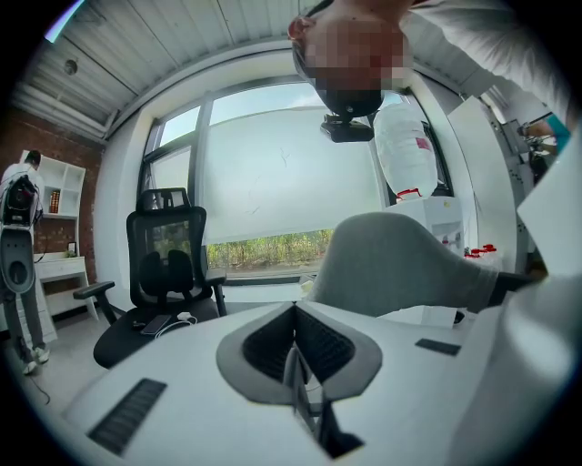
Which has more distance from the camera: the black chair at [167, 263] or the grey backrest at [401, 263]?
The black chair is the farther one.

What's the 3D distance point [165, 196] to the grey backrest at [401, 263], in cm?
115.9 centimetres

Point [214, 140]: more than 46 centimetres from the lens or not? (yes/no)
Yes.

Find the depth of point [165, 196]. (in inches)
The depth is 25.8 inches.

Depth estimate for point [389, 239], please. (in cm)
30.0 centimetres, roughly.

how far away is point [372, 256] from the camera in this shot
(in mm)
Its depth is about 299 millimetres.

